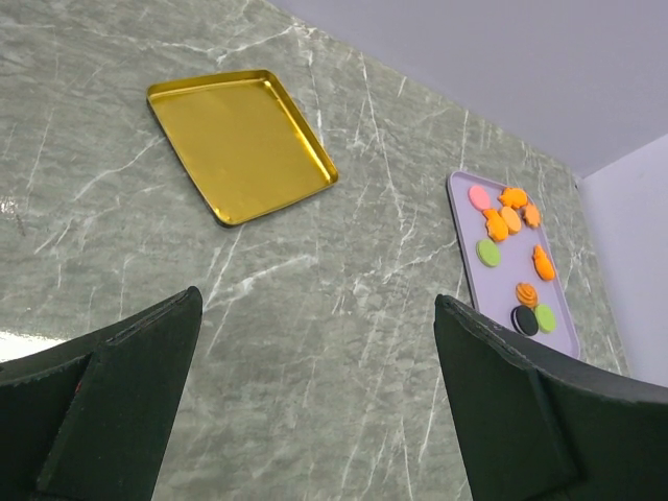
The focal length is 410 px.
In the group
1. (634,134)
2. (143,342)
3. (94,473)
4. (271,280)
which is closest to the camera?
(94,473)

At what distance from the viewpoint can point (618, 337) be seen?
2.436 ft

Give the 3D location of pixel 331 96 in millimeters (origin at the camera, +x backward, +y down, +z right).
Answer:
(-585, -225, -2)

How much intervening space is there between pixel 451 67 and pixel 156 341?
724 millimetres

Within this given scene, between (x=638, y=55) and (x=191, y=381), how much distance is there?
0.823 m

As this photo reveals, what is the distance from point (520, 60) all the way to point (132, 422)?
776mm

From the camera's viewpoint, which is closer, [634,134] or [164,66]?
[164,66]

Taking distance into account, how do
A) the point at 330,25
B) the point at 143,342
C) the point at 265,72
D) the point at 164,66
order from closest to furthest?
the point at 143,342 → the point at 164,66 → the point at 265,72 → the point at 330,25

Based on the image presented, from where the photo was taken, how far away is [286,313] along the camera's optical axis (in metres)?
0.421

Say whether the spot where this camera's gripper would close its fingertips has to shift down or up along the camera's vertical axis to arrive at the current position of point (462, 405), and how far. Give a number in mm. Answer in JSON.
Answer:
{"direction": "down", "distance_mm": 26}

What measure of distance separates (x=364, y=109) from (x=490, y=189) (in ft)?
0.858

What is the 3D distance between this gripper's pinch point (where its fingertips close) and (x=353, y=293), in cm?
32.6

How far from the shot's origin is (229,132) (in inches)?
18.45

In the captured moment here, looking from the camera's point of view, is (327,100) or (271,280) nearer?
(271,280)

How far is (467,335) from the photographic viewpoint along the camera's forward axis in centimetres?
11.4

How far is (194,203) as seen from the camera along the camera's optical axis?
0.414m

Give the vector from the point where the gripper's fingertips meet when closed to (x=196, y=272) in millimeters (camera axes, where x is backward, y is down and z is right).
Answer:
(-239, 1, -123)

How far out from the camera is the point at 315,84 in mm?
579

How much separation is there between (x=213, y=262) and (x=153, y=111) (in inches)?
6.79

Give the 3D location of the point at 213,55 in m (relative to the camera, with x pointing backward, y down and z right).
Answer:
(-0.501, -0.244, -0.147)

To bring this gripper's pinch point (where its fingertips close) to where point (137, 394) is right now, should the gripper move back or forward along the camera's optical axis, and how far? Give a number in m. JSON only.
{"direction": "back", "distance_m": 0.047}

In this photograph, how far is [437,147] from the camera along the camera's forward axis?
67.4 centimetres

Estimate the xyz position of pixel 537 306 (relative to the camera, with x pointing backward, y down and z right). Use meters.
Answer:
(-0.633, 0.083, 0.319)

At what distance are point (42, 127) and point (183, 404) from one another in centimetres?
27.8

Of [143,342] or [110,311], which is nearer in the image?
[143,342]

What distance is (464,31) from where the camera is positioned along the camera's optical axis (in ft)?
2.090

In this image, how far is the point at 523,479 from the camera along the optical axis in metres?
0.080
